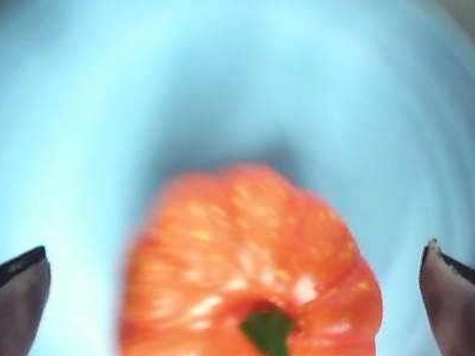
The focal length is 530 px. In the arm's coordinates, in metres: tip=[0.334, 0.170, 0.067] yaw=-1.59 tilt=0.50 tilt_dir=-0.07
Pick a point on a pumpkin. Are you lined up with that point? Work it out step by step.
Pumpkin: at (246, 289)
Where the gripper would land: (236, 260)
Offset right in the picture ≈ 0.002 m
Offset up in the picture ≈ -0.007 m
Picture right, in the arm's axes = (cos(yaw), sin(yaw)) = (cos(-1.59), sin(-1.59)) = (-0.019, -1.000)
Picture up, in the arm's axes = (-sin(yaw), cos(yaw)) = (1.000, -0.019)
Move = offset right × picture right + offset up × picture up = 0.002 × (-0.019, -1.000) + (-0.007) × (1.000, -0.019) = (-0.007, -0.002) m
Target = tip + move = (0.334, 0.170) + (-0.007, -0.002) = (0.327, 0.168) m
Distance to move = √((-0.007)² + (-0.002)²) = 0.007 m
Lined up (within 0.02 m)? 0.007 < 0.02, so yes
